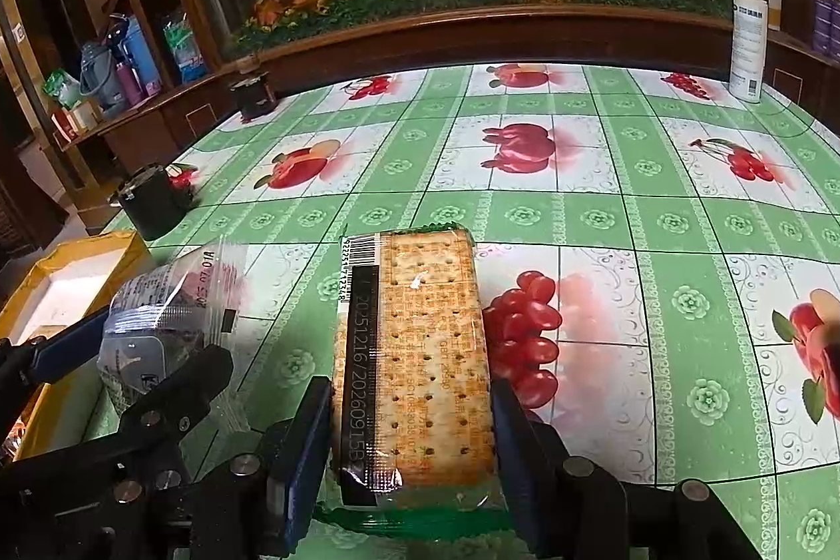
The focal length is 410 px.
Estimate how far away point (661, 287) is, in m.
0.190
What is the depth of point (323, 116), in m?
0.471
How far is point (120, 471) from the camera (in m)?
0.083
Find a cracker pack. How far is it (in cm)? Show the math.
Location: (413, 353)
Edge pixels: (335, 367), (487, 358)
Span in pixels = √((487 − 335)² + (367 − 358)²) = 152 px
Actual span ≈ 4.5 cm
Distance = focal length × actual span / span in pixels = 410 × 4.5 / 152 = 12.1 cm
